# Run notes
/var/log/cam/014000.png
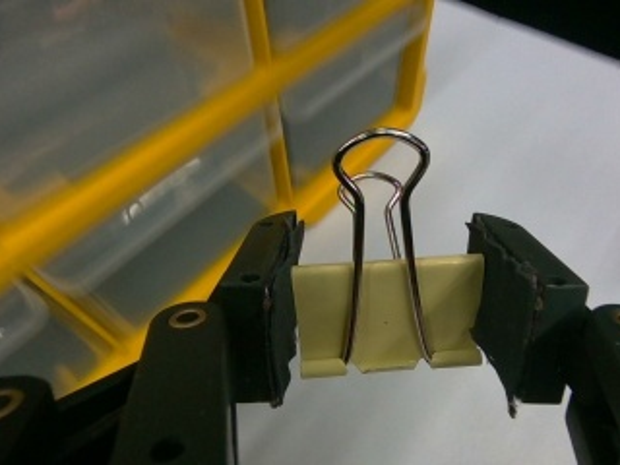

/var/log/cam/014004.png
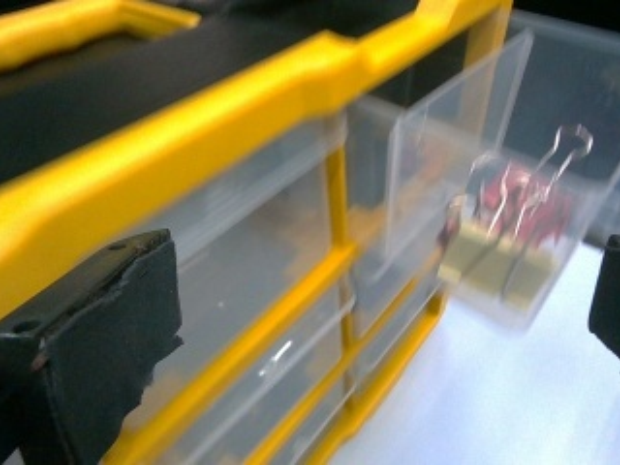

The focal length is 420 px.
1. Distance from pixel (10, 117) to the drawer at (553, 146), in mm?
238 millimetres
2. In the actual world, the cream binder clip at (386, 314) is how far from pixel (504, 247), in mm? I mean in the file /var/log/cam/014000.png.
30 millimetres
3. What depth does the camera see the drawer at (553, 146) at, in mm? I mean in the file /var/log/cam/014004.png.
220 millimetres
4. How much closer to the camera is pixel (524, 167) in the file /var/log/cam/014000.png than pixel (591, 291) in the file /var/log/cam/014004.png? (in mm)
119 millimetres
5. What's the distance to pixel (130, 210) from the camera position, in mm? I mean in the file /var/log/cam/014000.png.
162 millimetres
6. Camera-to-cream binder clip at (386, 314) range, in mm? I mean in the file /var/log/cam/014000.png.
94 millimetres
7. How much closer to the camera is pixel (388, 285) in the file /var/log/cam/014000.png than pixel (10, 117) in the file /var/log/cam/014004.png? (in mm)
25 millimetres
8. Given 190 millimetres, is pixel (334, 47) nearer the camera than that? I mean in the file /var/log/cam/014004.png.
yes
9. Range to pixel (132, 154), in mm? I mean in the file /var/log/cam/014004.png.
100 millimetres
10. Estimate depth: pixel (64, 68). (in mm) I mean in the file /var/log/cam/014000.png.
126 millimetres
